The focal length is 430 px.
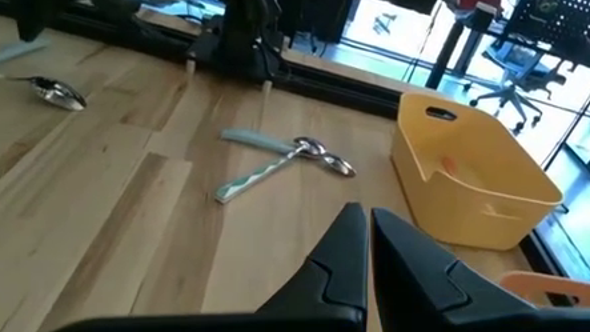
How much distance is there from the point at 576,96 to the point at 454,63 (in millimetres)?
977

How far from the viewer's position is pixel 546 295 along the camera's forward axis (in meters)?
0.310

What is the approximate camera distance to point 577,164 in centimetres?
296.7

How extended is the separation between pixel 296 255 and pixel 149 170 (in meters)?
0.159

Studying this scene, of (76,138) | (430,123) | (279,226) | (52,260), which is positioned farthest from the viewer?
(430,123)

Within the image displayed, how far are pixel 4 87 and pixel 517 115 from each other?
3511 mm

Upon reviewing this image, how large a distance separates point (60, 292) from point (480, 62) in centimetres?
360.3

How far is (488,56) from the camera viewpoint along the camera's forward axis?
3257 mm

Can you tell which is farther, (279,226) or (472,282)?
(279,226)

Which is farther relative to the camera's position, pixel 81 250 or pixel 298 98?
pixel 298 98

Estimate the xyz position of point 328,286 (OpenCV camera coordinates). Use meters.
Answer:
(0.005, 0.018, 0.065)

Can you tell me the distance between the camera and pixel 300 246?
1.257 feet

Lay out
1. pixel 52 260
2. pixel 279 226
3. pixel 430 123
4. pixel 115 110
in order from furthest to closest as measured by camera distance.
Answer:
pixel 430 123
pixel 115 110
pixel 279 226
pixel 52 260

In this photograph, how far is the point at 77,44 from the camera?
1.911ft

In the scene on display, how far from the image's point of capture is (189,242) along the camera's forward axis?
0.355 m

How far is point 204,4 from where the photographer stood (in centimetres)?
221.1

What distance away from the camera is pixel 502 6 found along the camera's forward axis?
2.266 meters

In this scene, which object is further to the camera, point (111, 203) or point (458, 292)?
point (111, 203)

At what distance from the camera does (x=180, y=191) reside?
0.401m

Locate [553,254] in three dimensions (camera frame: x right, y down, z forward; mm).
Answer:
(273, 94, 434)

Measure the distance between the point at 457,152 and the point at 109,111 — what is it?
43.4 centimetres

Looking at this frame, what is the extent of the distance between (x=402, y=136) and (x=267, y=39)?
258 millimetres

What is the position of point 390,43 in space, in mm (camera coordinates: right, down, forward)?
(798, -1017, 3484)
